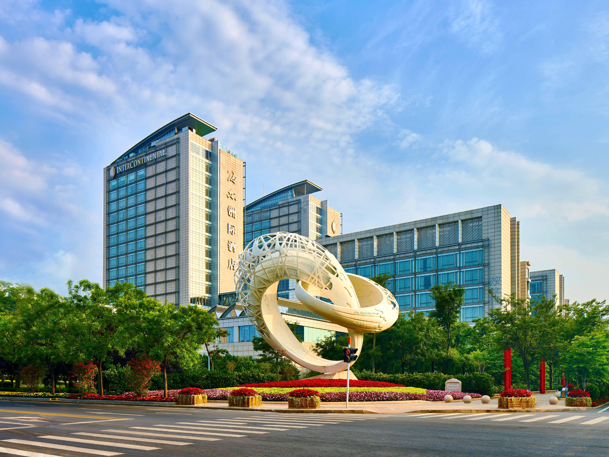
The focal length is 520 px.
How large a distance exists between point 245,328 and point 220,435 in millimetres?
55886

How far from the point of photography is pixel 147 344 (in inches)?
1338

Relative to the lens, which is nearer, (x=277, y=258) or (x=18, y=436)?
(x=18, y=436)

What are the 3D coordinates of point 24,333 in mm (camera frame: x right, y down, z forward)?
(-20978, 7895, 38218)

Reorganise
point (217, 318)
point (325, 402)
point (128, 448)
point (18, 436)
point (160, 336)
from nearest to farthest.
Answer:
point (128, 448) < point (18, 436) < point (325, 402) < point (160, 336) < point (217, 318)

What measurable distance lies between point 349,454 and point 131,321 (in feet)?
89.7

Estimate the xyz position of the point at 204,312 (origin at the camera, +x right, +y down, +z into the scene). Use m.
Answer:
(-6.63, 5.59, 34.17)

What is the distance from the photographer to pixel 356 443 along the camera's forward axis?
499 inches

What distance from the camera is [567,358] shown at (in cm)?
5023

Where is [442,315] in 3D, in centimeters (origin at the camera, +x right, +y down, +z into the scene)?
(1280, 815, 4858)

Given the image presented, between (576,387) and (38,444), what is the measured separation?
166 ft

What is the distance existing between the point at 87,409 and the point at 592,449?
71.1 ft

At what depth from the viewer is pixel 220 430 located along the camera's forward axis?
1571 centimetres

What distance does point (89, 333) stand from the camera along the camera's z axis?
35447 mm

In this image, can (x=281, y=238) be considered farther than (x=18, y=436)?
Yes

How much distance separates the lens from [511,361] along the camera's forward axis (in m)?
57.3

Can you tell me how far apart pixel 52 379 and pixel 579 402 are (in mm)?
36472

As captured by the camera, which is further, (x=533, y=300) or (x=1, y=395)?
(x=533, y=300)

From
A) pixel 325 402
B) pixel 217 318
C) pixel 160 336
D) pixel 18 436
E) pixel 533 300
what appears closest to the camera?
pixel 18 436

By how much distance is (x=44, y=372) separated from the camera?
4199 cm

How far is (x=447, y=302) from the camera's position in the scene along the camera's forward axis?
4768 centimetres

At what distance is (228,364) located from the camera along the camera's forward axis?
4844 centimetres

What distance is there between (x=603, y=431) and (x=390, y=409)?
416 inches
